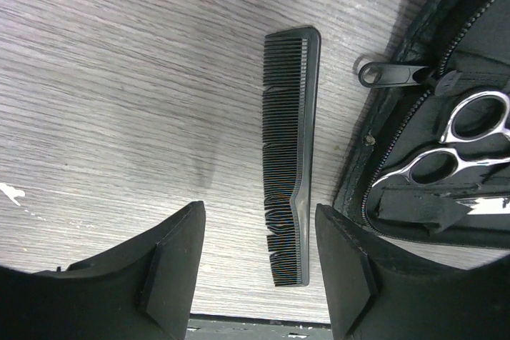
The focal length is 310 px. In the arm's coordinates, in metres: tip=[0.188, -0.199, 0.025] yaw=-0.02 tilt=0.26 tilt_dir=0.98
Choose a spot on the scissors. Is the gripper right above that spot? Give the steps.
Scissors: pixel (450, 137)
Going straight down, the gripper lands at: (254, 191)
Offset right in the image ~ 0.085 m
Offset up in the image ~ 0.036 m
Image right, in the arm's axes = (cos(yaw), sin(yaw)) = (cos(-0.02), sin(-0.02)) = (1.000, -0.020)
Image up, in the arm's axes = (-sin(yaw), cos(yaw)) = (0.020, 1.000)
Move = offset right * image right + offset up * image up = 0.085 * (1.000, -0.020) + 0.036 * (0.020, 1.000) = (0.086, 0.034) m
Target = tip + move = (0.188, -0.199) + (0.086, 0.034) = (0.274, -0.165) m
Distance to move = sqrt(0.086**2 + 0.034**2) = 0.092 m
Lined up (within 0.02 m)? 0.092 >= 0.02, so no
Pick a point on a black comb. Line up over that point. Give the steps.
Black comb: pixel (292, 46)
Going straight down, the gripper lands at: (254, 191)
Offset right in the image ~ 0.015 m
Offset up in the image ~ 0.073 m
Image right, in the arm's axes = (cos(yaw), sin(yaw)) = (cos(-0.02), sin(-0.02)) = (1.000, -0.020)
Image up, in the arm's axes = (-sin(yaw), cos(yaw)) = (0.020, 1.000)
Move = offset right * image right + offset up * image up = 0.015 * (1.000, -0.020) + 0.073 * (0.020, 1.000) = (0.016, 0.073) m
Target = tip + move = (0.188, -0.199) + (0.016, 0.073) = (0.204, -0.126) m
Distance to move = sqrt(0.016**2 + 0.073**2) = 0.075 m
Lined up already (within 0.02 m)? 0.075 >= 0.02, so no
